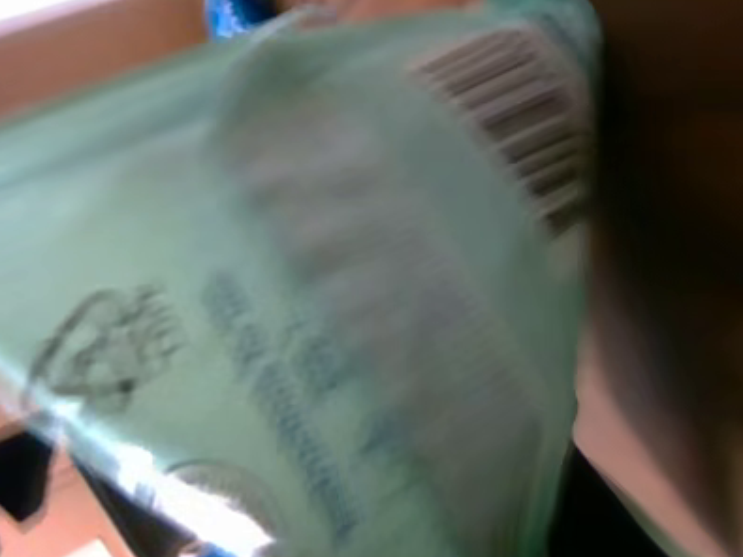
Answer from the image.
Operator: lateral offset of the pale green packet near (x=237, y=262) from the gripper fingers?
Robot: Something like 0.020 m left.
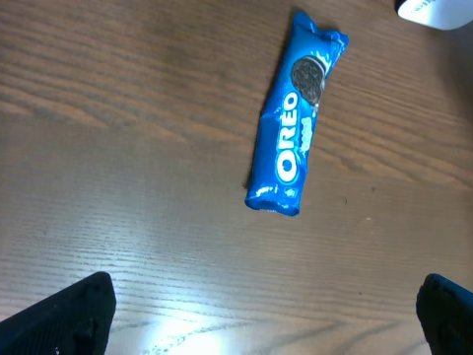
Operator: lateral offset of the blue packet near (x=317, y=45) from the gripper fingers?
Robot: Something like 0.052 m right.
